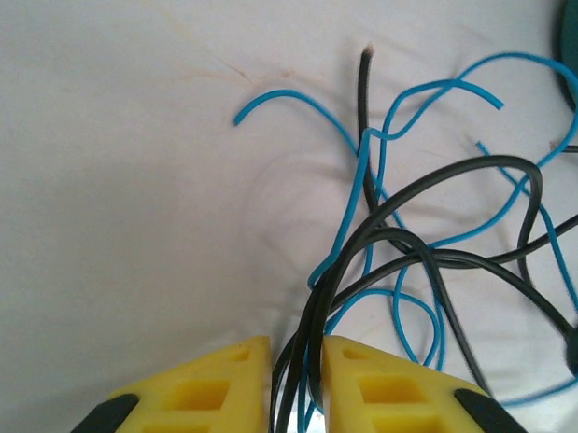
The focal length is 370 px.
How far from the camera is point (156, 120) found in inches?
3.65

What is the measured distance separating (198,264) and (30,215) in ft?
0.132

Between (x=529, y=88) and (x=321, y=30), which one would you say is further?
(x=529, y=88)

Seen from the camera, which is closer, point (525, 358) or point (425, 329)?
point (425, 329)

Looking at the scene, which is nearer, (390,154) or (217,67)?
(217,67)

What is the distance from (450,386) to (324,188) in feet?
0.214

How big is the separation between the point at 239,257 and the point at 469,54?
11.4 cm

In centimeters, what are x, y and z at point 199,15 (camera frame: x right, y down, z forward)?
(-2.4, -5.3, 9.6)

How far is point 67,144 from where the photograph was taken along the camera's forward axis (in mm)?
85

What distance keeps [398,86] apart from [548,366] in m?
0.146

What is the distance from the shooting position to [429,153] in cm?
13.1

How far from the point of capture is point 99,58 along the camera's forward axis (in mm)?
87

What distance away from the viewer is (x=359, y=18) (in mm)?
116

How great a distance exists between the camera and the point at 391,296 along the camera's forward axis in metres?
0.126

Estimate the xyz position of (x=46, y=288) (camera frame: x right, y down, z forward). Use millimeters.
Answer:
(-56, 17, 84)

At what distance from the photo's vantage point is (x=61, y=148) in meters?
0.084

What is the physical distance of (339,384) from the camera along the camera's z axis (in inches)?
2.60

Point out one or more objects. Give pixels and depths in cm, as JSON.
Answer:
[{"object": "bench", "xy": [104, 181], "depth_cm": 8.8}]
